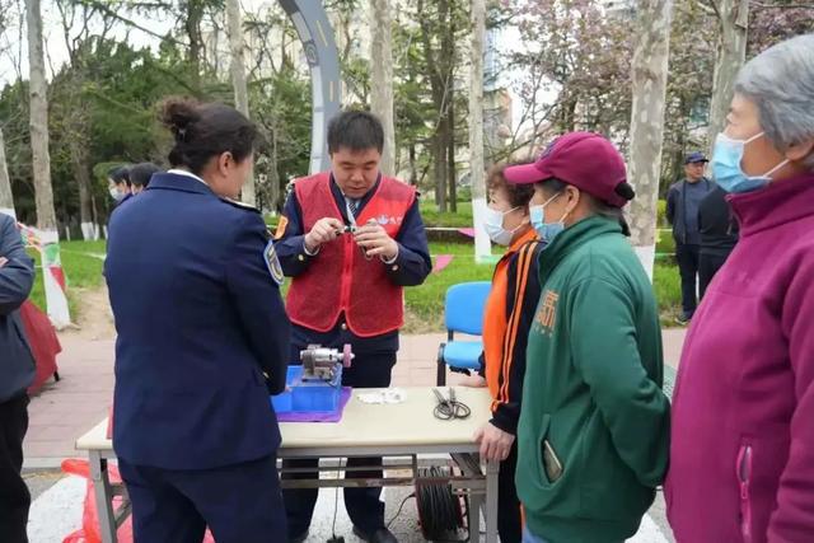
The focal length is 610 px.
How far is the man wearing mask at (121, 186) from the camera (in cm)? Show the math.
Edges: (117, 166), (121, 203)
Actual size ≈ 27.3 cm
Size in pixels = √((121 - 117)² + (203 - 166)²) = 37 px
Depth = focal length × actual size / size in pixels = 610 × 27.3 / 37 = 450.1 cm
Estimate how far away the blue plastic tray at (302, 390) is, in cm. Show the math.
Edges: (271, 398), (341, 398)
Actual size ≈ 25.6 cm
Size in pixels = 341 - 271 = 70 px
Depth = focal length × actual size / size in pixels = 610 × 25.6 / 70 = 223.1 cm
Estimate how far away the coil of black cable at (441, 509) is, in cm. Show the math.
Edges: (433, 466), (443, 542)
Actual size ≈ 36.4 cm
Size in pixels = √((443 - 433)² + (542 - 466)²) = 77 px
Depth = focal length × actual size / size in pixels = 610 × 36.4 / 77 = 288.4 cm
